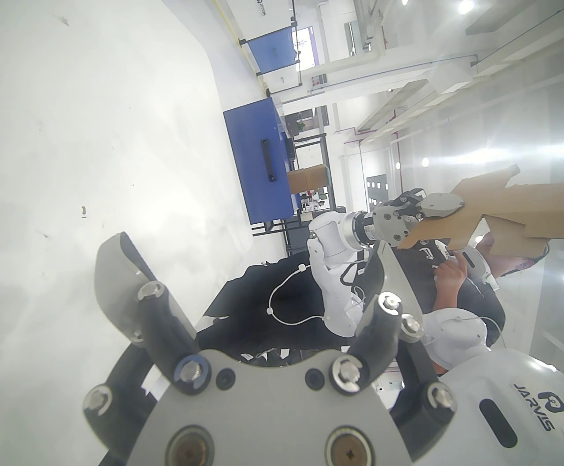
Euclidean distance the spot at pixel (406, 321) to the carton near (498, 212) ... 0.8 feet.
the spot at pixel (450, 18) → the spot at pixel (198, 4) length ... 17.0 feet.
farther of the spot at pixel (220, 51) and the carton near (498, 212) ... The spot at pixel (220, 51).
